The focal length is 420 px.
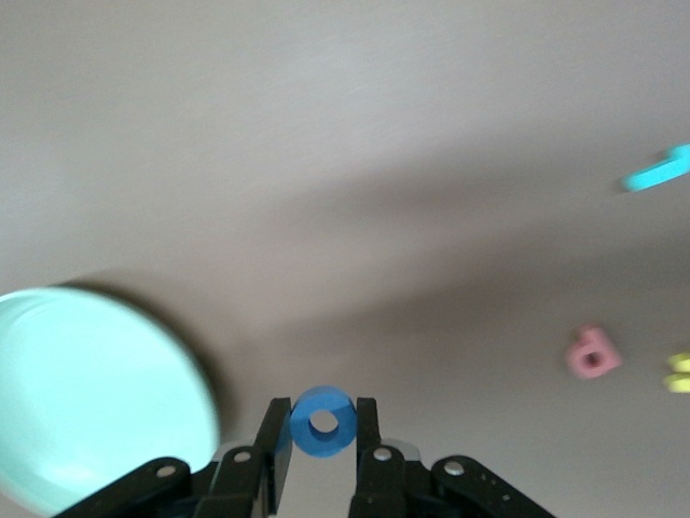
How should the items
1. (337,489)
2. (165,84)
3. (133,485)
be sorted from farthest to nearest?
(337,489), (165,84), (133,485)

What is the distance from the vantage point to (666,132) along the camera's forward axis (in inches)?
8.91

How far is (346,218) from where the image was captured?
25.8 cm

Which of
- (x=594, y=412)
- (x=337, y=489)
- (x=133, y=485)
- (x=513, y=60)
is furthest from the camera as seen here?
(x=337, y=489)

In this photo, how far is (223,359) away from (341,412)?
0.166 metres

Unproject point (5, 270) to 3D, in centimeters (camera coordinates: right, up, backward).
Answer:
(-24.1, -0.5, -29.2)

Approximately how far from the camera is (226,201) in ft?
0.859

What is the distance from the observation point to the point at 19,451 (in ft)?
1.060

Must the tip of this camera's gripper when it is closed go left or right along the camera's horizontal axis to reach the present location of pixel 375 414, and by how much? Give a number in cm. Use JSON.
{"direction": "right", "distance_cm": 2.0}

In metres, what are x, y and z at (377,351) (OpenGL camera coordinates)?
(0.020, -0.059, -0.282)

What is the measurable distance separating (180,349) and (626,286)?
296mm

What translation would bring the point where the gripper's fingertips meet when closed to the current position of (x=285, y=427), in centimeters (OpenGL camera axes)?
(-1.2, 0.5, 1.8)

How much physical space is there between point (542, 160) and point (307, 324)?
176mm

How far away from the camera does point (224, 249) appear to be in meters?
0.271

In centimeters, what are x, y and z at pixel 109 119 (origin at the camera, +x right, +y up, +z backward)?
(-14.6, 8.8, -25.3)

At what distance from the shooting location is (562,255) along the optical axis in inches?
9.90

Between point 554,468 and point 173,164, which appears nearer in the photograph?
point 173,164

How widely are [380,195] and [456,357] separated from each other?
0.119 m

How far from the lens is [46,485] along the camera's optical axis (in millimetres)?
325

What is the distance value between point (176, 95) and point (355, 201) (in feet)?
0.403

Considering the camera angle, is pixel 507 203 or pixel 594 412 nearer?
pixel 507 203

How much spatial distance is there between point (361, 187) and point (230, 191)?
82 mm

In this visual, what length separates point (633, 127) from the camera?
227mm

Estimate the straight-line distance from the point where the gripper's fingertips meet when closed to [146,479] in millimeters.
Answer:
73

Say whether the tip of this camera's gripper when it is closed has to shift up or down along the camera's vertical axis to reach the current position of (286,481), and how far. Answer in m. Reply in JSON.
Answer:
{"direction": "down", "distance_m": 0.107}

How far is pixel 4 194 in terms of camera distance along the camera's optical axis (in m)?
0.275
